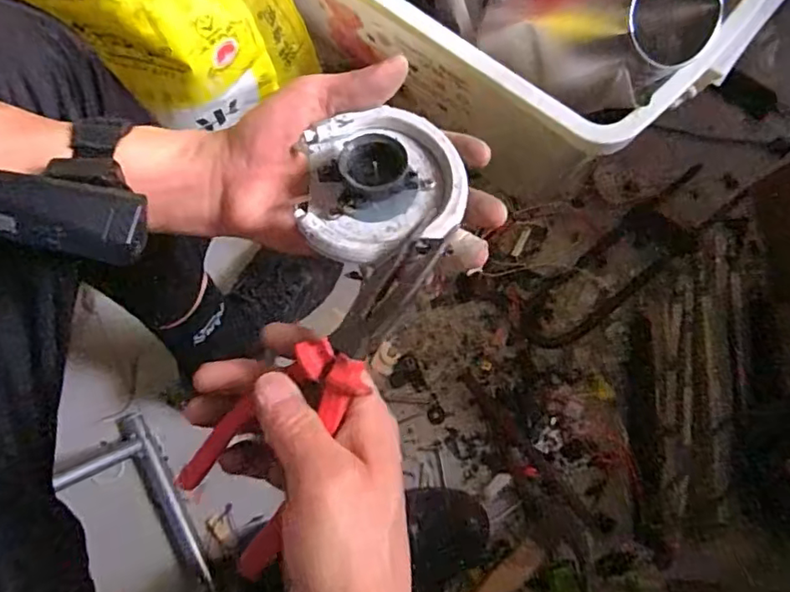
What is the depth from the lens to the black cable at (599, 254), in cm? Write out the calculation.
Edges: (518, 326), (701, 168)
True size across the line of sight ≈ 31.2 cm
Size in pixels = √((701 − 518)² + (326 − 168)²) = 242 px
Focal length ≈ 560 px
Distance from the camera = focal length × true size / size in pixels = 560 × 31.2 / 242 = 72.2 cm
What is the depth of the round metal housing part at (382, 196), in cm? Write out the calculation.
Edges: (296, 211), (465, 211)
True size across the line of sight ≈ 9.2 cm
Size in pixels = 465 − 296 = 169 px
Distance from the camera = focal length × true size / size in pixels = 560 × 9.2 / 169 = 30.5 cm
